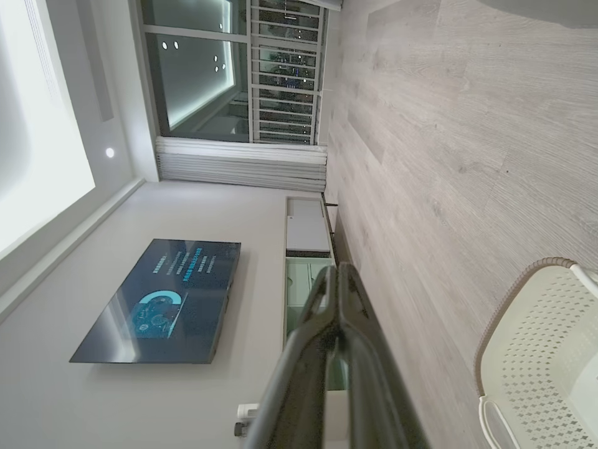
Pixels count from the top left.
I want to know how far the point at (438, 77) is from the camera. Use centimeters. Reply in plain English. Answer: The depth of the point at (438, 77) is 103.2 cm.
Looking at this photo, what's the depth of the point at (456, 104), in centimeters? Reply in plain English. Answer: From the lens, the point at (456, 104) is about 90.2 cm away.
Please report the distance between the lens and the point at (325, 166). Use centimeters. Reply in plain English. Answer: In camera coordinates, the point at (325, 166) has a depth of 398.7 cm.
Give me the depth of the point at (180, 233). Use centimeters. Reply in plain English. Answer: The point at (180, 233) appears at a camera distance of 298.6 cm.
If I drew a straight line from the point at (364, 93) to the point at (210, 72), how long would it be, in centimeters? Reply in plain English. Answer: The estimated distance from the point at (210, 72) to the point at (364, 93) is 298.6 cm.
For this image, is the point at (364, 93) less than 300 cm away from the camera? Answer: Yes.
